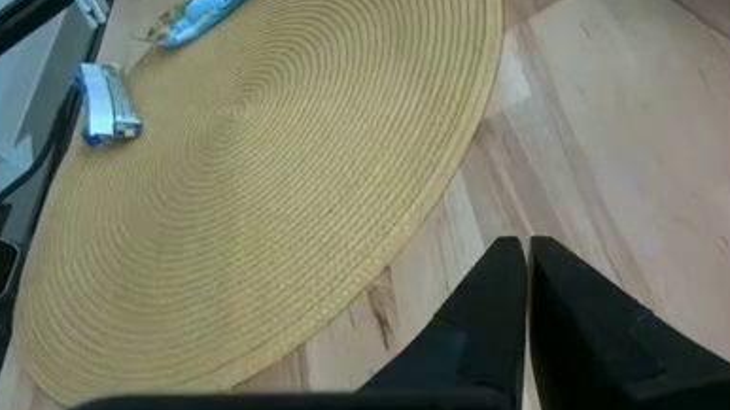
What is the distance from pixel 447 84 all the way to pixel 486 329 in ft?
0.842

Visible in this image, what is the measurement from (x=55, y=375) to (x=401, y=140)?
0.236 metres

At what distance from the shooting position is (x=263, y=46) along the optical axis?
44.3 centimetres

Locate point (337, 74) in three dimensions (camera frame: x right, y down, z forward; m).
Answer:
(-0.015, -0.079, 0.374)

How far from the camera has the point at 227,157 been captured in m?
0.392

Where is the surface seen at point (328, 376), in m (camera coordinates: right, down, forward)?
(-0.014, 0.071, 0.267)

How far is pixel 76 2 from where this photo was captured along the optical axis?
741 millimetres

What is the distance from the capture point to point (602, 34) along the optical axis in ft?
0.881

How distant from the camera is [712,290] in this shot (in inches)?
7.44

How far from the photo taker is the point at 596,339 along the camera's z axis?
2.56 inches

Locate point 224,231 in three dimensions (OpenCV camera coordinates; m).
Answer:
(-0.075, 0.014, 0.357)

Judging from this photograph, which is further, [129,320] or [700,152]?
[129,320]

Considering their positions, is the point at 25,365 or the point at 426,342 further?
the point at 25,365

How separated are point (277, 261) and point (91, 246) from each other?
0.171 meters

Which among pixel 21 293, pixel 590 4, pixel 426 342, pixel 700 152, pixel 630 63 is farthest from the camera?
pixel 21 293

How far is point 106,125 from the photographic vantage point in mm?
471

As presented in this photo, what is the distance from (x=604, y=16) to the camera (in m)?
0.273

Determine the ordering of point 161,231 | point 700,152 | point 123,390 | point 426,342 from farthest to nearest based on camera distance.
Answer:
1. point 161,231
2. point 123,390
3. point 700,152
4. point 426,342

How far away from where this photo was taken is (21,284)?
0.458 meters

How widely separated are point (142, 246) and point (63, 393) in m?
0.086

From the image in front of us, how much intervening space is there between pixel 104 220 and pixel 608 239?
340 mm

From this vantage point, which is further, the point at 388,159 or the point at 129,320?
the point at 129,320

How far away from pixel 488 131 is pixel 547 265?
201 mm
